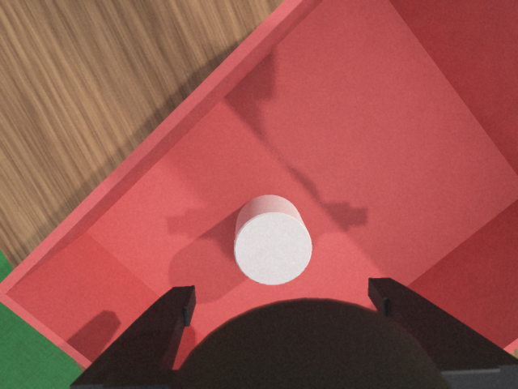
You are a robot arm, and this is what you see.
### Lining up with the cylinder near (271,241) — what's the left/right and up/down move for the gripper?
2 mm to the left and 6 mm up, then it's aligned.

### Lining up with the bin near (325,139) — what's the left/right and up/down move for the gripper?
33 mm to the right and 57 mm up, then it's aligned.

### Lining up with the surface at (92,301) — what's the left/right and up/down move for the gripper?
98 mm to the left and 25 mm down, then it's aligned.

